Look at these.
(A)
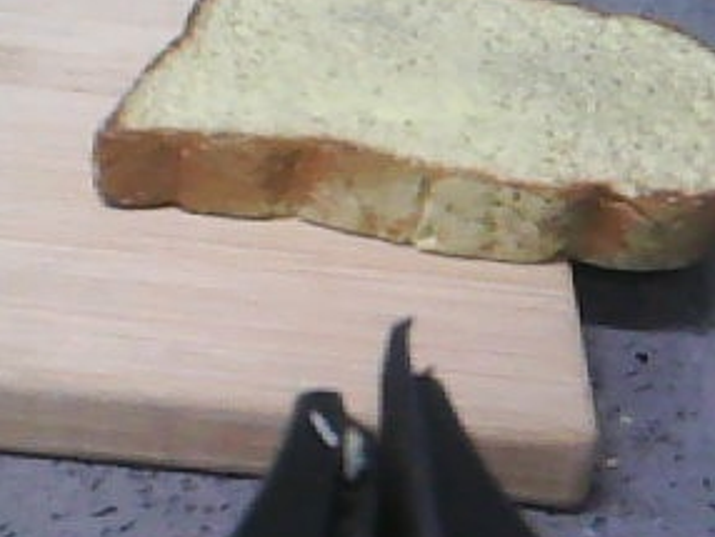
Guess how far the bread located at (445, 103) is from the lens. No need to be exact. Seen from the camera, the bread located at (445, 103) lies at a depth of 276 mm.
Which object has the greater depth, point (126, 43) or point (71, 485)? Comparing point (71, 485) and point (126, 43), the more distant object is point (126, 43).
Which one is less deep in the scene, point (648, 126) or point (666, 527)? Checking point (648, 126) against point (666, 527), the one with less depth is point (666, 527).
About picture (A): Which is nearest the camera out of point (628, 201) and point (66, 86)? From the camera's viewpoint, the closer of point (628, 201) and point (66, 86) is point (628, 201).
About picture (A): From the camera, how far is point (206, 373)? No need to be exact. The distance between the camera and point (206, 373) comes out to 219 mm.
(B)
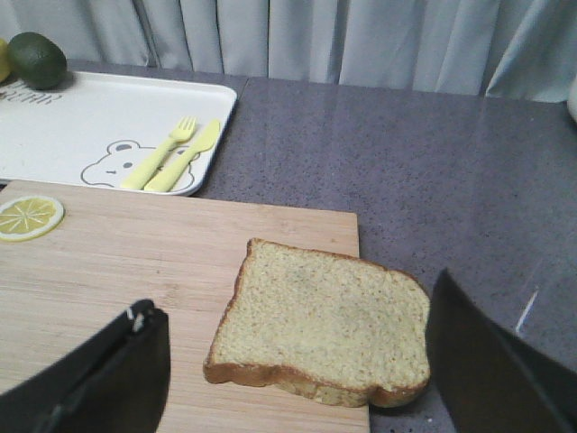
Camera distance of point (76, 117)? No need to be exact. Point (76, 117) lies at roughly 555 mm from the camera.
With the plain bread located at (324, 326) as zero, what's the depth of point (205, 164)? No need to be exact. With the plain bread located at (324, 326) set to zero depth, point (205, 164) sits at 194 mm.
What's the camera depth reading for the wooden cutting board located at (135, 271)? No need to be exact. The wooden cutting board located at (135, 271) appears at a camera distance of 343 mm.
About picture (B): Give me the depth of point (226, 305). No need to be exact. The camera sees point (226, 305) at a depth of 325 mm.
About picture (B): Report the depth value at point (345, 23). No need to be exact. The range from the camera to point (345, 23) is 668 mm.
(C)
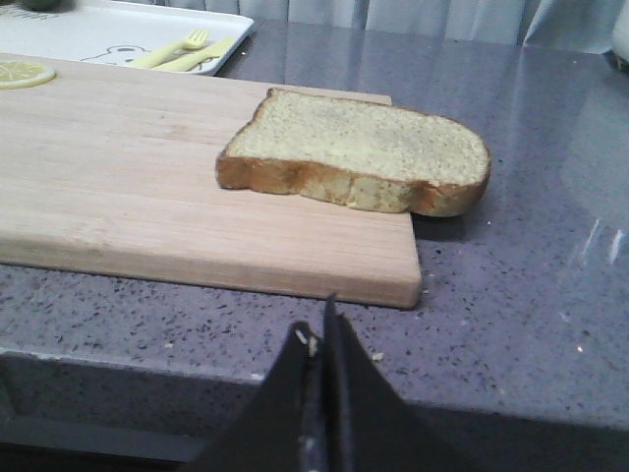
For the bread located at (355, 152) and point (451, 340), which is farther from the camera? Of the bread located at (355, 152) and point (451, 340), the more distant from the viewpoint is the bread located at (355, 152).
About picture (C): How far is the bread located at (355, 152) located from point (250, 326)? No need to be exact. As the crow flies, the bread located at (355, 152) to point (250, 326) is 114 mm.
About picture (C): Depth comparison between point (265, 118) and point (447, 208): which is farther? Comparing point (447, 208) and point (265, 118), the more distant object is point (265, 118).
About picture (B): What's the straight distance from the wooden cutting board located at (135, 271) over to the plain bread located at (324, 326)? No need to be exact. The real-world distance between the wooden cutting board located at (135, 271) and the plain bread located at (324, 326) is approximately 152 mm.
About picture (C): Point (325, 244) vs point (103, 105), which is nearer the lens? Of point (325, 244) and point (103, 105), the one in front from the camera's view is point (325, 244).
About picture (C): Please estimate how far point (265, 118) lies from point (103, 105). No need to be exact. Between point (265, 118) and point (103, 105), the distance is 121 mm.
